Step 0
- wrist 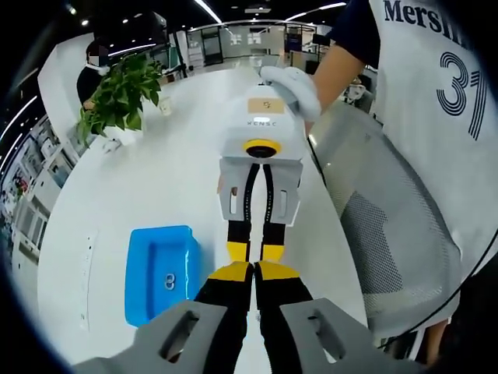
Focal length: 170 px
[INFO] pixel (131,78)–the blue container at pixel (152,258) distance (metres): 0.560
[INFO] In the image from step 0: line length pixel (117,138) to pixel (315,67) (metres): 5.328
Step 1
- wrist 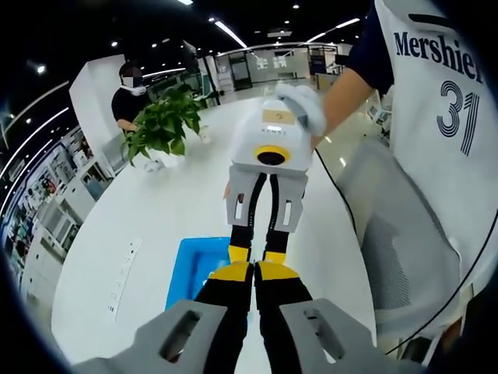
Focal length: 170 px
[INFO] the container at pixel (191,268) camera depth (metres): 0.309
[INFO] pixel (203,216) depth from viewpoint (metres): 0.433
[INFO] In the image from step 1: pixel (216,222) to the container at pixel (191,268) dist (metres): 0.139
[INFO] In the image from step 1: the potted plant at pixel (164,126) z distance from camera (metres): 0.497
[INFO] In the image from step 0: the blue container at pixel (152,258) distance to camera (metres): 0.245
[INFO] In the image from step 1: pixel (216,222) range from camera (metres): 0.409
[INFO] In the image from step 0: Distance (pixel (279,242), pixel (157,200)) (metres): 0.302
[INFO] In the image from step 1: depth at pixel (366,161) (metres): 0.335
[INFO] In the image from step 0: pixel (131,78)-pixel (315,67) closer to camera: pixel (131,78)
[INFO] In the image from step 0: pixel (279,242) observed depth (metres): 0.156
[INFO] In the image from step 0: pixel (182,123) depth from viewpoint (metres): 0.571
